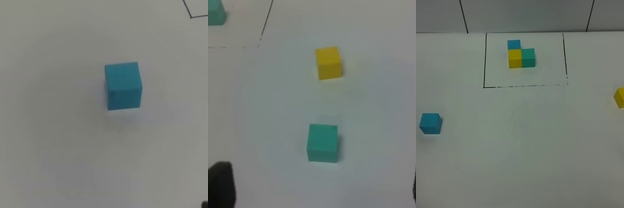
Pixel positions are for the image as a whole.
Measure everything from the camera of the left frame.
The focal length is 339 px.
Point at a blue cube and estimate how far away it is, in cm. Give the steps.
Position in the image: (123, 85)
Opposite edges: (121, 63), (125, 109)
Span in the image = sqrt((125 - 121)**2 + (109 - 63)**2) = 46 px
Physical span ~ 5.5 cm
Depth = focal length * physical span / span in the image = 339 * 5.5 / 46 = 40.5 cm
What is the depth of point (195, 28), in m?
0.479
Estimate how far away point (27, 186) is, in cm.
37.3
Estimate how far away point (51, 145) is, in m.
0.398
